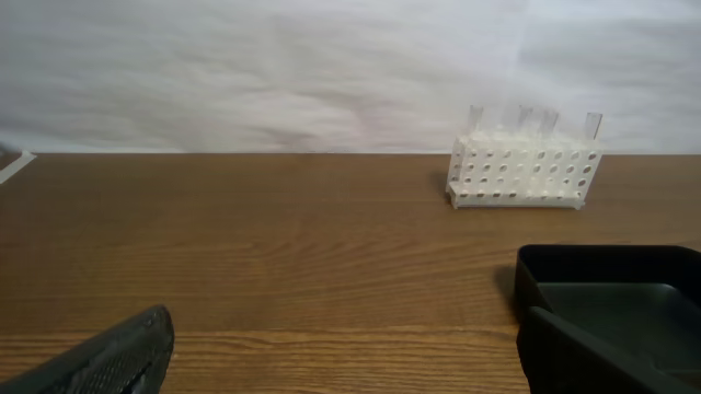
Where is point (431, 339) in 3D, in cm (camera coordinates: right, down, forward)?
(7.5, 12.1, 30.3)

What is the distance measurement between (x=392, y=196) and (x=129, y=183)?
0.401 meters

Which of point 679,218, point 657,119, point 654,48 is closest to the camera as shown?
point 679,218

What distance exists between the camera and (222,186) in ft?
1.753

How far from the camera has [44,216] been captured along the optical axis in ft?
1.514

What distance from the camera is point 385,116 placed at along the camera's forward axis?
2.007ft

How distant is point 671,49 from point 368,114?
1.621 feet

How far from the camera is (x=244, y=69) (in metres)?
0.571

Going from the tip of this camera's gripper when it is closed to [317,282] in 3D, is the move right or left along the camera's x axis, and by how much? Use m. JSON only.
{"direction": "left", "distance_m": 0.027}

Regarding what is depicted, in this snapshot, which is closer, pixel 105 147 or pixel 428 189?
pixel 428 189

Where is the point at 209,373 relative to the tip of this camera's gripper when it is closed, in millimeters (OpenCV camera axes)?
(-104, 101, 178)

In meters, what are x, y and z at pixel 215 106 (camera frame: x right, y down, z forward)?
(-0.217, -0.155, 0.601)

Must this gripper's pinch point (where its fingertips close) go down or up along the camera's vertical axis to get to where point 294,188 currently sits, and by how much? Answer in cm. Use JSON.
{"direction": "up", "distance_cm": 5.0}

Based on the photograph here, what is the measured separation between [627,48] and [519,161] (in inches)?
12.44

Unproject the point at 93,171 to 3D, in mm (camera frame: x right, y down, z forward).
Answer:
(-408, -44, 576)

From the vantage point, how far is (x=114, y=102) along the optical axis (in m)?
0.596

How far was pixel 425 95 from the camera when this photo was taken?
595 mm

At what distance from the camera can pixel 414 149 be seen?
0.642 meters

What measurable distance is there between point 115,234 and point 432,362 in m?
0.388

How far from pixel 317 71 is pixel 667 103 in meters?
0.604

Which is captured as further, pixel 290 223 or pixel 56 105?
pixel 56 105

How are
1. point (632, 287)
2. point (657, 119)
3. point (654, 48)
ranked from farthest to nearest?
point (657, 119) > point (654, 48) > point (632, 287)

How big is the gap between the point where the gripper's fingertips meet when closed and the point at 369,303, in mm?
251

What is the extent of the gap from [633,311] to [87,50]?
0.789 meters

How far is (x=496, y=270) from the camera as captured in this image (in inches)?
14.93

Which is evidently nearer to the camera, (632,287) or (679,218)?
(632,287)

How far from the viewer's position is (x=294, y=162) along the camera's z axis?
0.612 m
